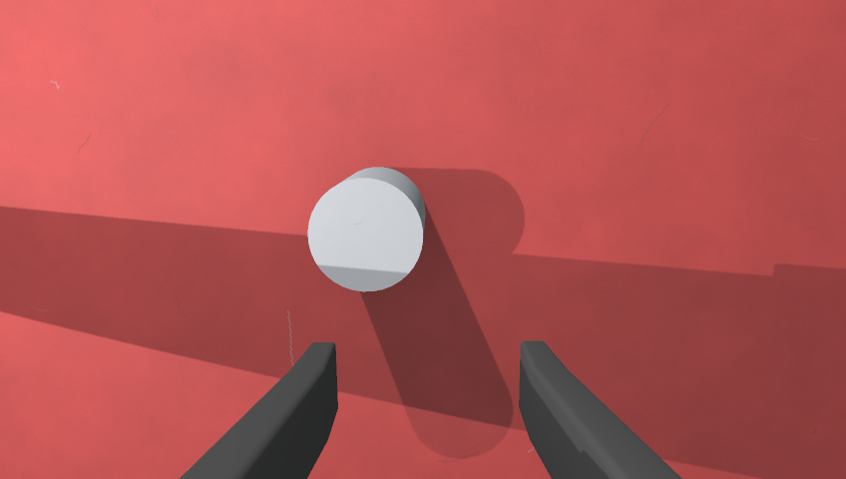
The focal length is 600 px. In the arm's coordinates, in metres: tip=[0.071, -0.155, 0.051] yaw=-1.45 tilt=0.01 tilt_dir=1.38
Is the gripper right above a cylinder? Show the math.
Cylinder: pixel (368, 230)
Going straight down, the gripper lands at: (431, 257)
Error right in the image ≈ -0.024 m
Error up in the image ≈ 0.024 m
Image right, in the arm's axes = (cos(yaw), sin(yaw)) = (cos(-1.45), sin(-1.45)) = (0.121, -0.993)
Image up, in the arm's axes = (-sin(yaw), cos(yaw)) = (0.993, 0.121)
Move = error right × image right + error up × image up = -0.024 × (0.121, -0.993) + 0.024 × (0.993, 0.121) = (0.021, 0.027) m
Target = tip + move = (0.071, -0.155) + (0.021, 0.027) = (0.092, -0.128) m
Distance to move = √(0.021² + 0.027²) = 0.034 m
Lined up (within 0.02 m)? 0.034 ≥ 0.02, so no
